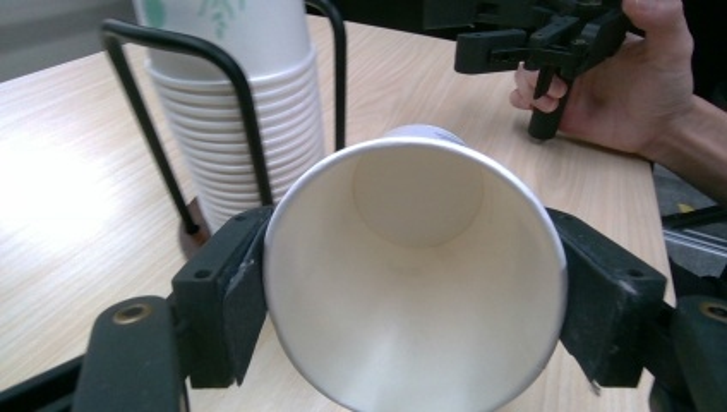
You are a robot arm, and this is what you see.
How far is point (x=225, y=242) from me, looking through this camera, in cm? 7.8 centimetres
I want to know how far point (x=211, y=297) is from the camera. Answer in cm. 6.5 centimetres
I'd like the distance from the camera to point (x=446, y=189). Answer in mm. 131 millimetres
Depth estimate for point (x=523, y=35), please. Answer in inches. 8.6 inches
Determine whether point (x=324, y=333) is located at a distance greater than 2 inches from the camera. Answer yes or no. yes
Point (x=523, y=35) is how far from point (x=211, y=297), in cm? 22.9 centimetres
